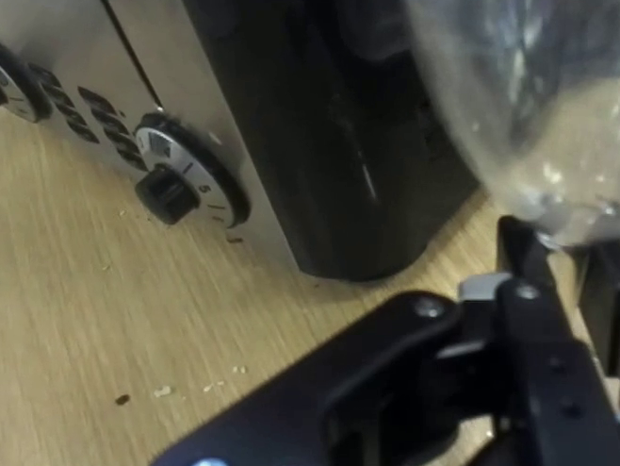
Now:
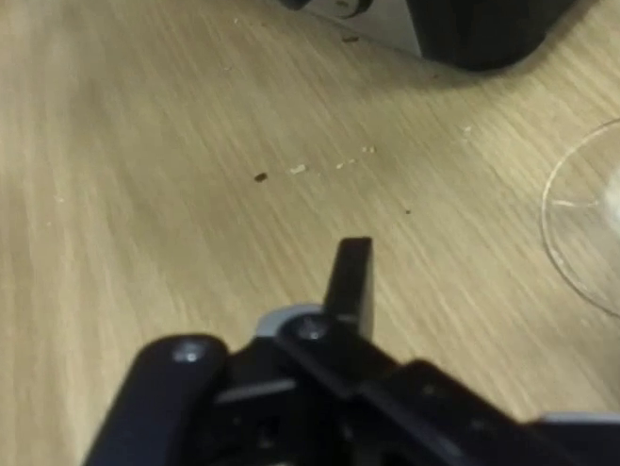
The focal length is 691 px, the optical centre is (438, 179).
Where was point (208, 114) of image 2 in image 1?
[78, 320]
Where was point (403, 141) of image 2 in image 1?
[276, 360]
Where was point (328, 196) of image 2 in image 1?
[190, 425]
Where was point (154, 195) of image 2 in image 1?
[4, 418]
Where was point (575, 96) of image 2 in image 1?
hidden
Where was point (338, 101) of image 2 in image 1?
[215, 310]
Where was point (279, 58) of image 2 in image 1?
[160, 258]
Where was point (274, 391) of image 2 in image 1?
on the gripper
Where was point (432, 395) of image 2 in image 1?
on the gripper
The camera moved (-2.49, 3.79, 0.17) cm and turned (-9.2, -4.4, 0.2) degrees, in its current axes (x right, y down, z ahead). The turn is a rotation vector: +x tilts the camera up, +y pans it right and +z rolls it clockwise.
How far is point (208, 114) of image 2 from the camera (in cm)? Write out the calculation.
Same point in image 1: (78, 320)
Lens distortion: small
With the camera's turn undone = (78, 320) rotated by (9.2, 4.4, -0.2) degrees = (149, 205)
Disparity in y = 205 − 114 = 91 px
Pixels from centre = 205 − 179 = 26 px
Depth = (focal length × move down − pixels from centre × move ahead) / disparity = (691 × 3.79 − 26 × 0.17) / 91 = (2618.89 − 4.42) / 91 = 2614.47 / 91 = 28.7 cm
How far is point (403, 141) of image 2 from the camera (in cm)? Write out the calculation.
Same point in image 1: (276, 360)
Lens distortion: small
With the camera's turn undone = (276, 360) rotated by (9.2, 4.4, -0.2) degrees = (335, 244)
Disparity in y = 244 − 141 = 103 px
Pixels from centre = 244 − 179 = 65 px
Depth = (focal length × move down − pixels from centre × move ahead) / disparity = (691 × 3.79 − 65 × 0.17) / 103 = (2618.89 − 11.05) / 103 = 2607.84 / 103 = 25.3 cm
